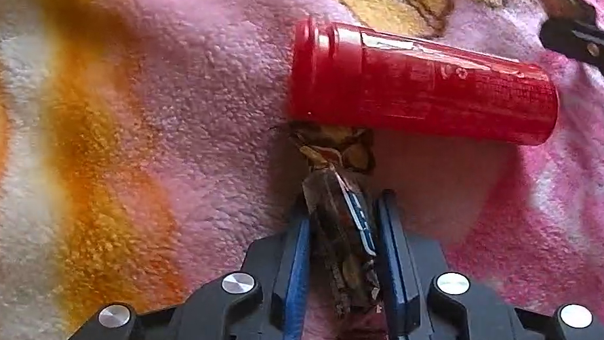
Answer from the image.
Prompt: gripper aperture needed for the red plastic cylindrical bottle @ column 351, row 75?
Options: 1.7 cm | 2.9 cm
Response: 2.9 cm

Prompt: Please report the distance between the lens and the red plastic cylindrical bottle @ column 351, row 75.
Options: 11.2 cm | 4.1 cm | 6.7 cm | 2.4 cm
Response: 11.2 cm

